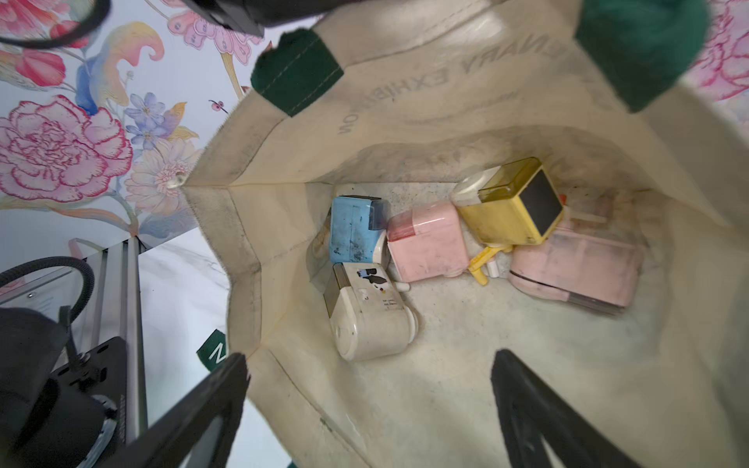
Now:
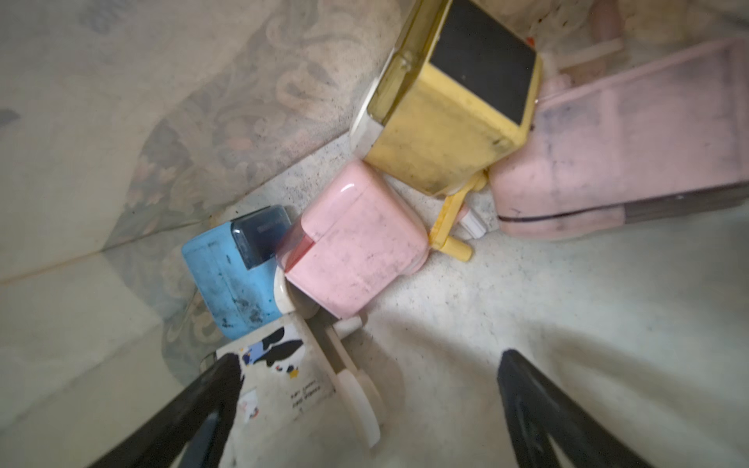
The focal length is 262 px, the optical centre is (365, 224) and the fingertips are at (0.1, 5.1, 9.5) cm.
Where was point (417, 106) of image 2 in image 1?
[503, 206]
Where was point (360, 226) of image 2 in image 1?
[442, 239]
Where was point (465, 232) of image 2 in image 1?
[486, 271]
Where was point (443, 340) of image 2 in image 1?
[453, 317]
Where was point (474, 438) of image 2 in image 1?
[456, 363]
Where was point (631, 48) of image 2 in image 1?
[612, 223]
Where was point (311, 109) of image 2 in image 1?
[439, 165]
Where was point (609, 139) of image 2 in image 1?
[576, 261]
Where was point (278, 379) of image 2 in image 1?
[376, 290]
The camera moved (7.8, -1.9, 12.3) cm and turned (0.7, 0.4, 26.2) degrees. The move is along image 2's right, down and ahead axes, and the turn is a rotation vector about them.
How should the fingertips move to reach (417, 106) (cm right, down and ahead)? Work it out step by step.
Match in image 1: (503, 206)
Lens distortion: small
With the camera's turn undone = (503, 206) rotated by (-0.7, -0.4, -26.2) degrees = (479, 151)
Parallax in x = 479 - 417 = 62 px
Pixels from centre = 479 - 365 = 114 px
Depth = (focal length × move right - pixels from centre × move ahead) / parallax = (262 × 7.8 - 114 × 12.3) / 62 = (2043.6 - 1402.2) / 62 = 641.4 / 62 = 10.3 cm
Right of the camera ≈ 2.0 cm
Down from the camera ≈ -4.3 cm
From the fingertips = (right, down, depth) - fingertips = (2.0, -4.3, 10.3) - (0.1, 5.1, 9.5) = (1.9, -9.4, 0.8) cm
If I closed now, would that point be between the fingertips? no
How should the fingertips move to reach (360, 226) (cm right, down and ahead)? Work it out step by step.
Match in image 1: (442, 239)
Lens distortion: small
With the camera's turn undone = (442, 239) rotated by (-0.7, -0.4, -26.2) degrees = (440, 207)
Parallax in x = 440 - 360 = 80 px
Pixels from centre = 440 - 365 = 75 px
Depth = (focal length × move right - pixels from centre × move ahead) / parallax = (262 × 7.8 - 75 × 12.3) / 80 = (2043.6 - 922.5) / 80 = 1121.1 / 80 = 14.0 cm
Right of the camera = (x - centre x) × depth / focal length = (360 - 365) × 14.0 / 262 = -0.3 cm
Down from the camera = (y - centre y) × depth / focal length = (226 - 224) × 14.0 / 262 = 0.1 cm
From the fingertips = (right, down, depth) - fingertips = (-0.3, 0.1, 14.0) - (0.1, 5.1, 9.5) = (-0.4, -5.0, 4.5) cm
If I closed now, would that point be between the fingertips? no
